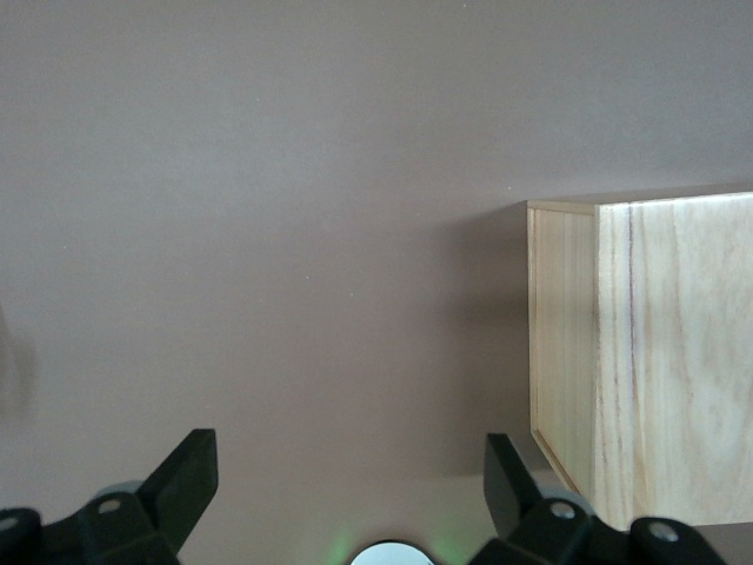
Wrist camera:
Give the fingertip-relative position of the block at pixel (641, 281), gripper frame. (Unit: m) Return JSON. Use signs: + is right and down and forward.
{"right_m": 0.254, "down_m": -0.045, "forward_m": 0.264}
